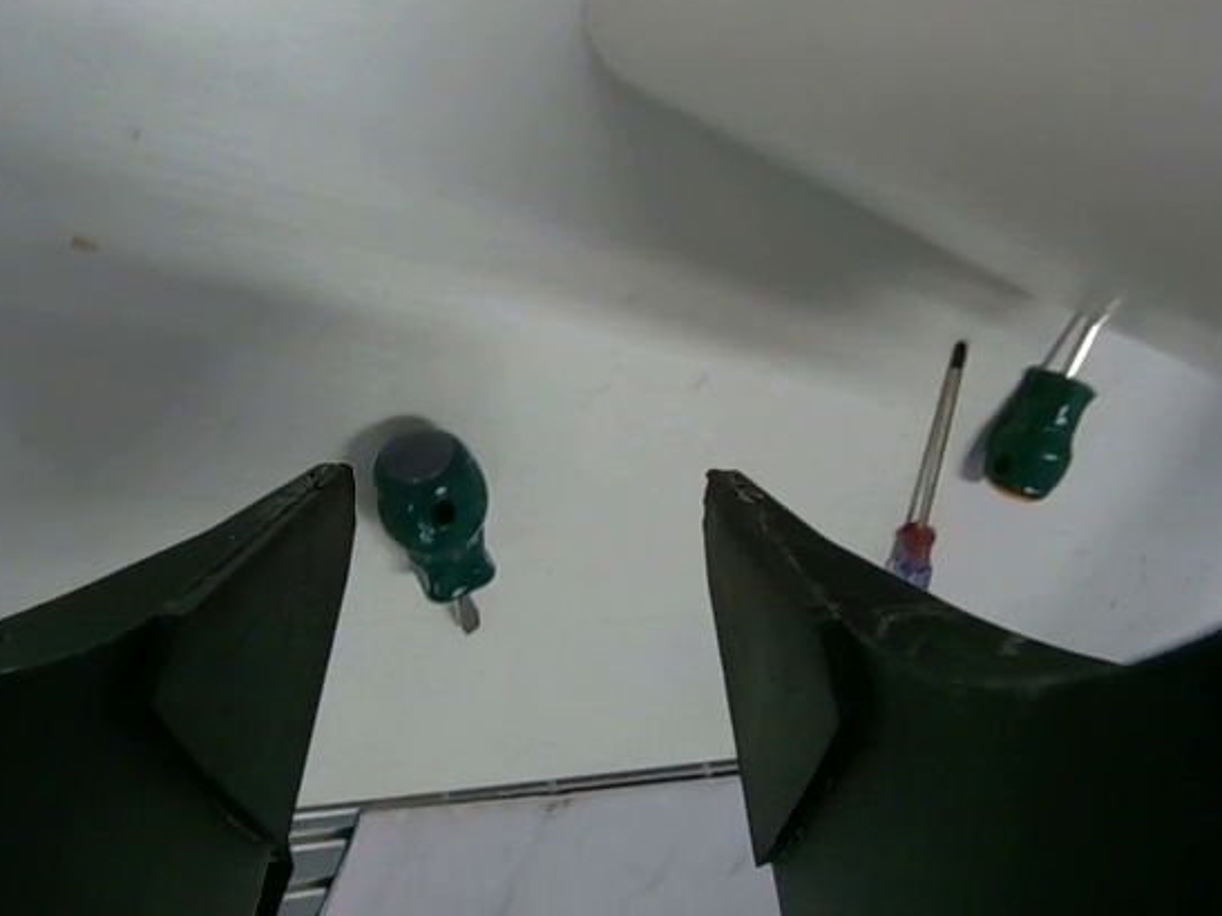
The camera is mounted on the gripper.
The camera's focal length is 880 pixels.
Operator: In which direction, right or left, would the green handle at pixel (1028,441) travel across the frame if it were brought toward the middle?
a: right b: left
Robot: b
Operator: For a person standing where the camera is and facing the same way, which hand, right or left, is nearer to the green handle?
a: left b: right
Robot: b
